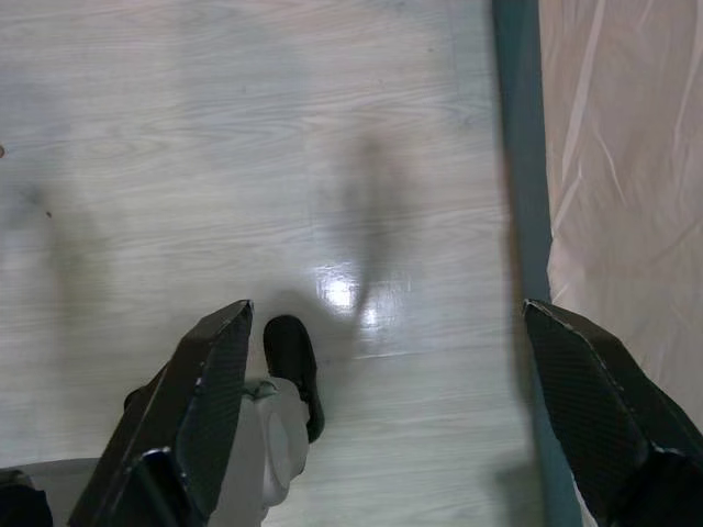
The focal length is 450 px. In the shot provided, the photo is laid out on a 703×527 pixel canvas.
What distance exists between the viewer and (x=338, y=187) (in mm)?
708

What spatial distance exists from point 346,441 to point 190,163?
1.683 feet

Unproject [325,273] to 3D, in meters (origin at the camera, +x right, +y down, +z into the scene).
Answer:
(-0.040, 0.024, 0.705)

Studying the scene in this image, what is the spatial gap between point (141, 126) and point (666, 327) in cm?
74.0

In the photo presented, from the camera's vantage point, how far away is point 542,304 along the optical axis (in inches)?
4.15

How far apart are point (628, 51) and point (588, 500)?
1.129 feet

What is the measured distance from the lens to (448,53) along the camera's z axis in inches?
27.38

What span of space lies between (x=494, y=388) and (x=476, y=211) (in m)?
0.281

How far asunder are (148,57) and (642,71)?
67.9cm

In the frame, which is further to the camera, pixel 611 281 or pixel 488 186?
pixel 488 186

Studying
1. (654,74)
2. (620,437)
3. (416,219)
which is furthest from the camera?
(416,219)

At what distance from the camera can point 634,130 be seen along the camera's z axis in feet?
1.054

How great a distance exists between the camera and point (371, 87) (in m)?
0.701

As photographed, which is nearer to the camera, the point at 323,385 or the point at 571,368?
the point at 571,368

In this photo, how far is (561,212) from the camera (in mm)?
434

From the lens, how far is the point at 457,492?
0.701 metres

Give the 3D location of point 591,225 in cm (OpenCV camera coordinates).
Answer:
(21.0, -2.9, 38.5)

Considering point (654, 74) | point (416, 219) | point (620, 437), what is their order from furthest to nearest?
point (416, 219)
point (654, 74)
point (620, 437)

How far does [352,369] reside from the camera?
702mm

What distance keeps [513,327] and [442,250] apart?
0.164m

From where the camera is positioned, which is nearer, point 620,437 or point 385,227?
point 620,437

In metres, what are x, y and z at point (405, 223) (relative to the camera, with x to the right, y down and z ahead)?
(0.086, -0.055, 0.699)

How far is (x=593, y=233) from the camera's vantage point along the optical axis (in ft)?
1.255
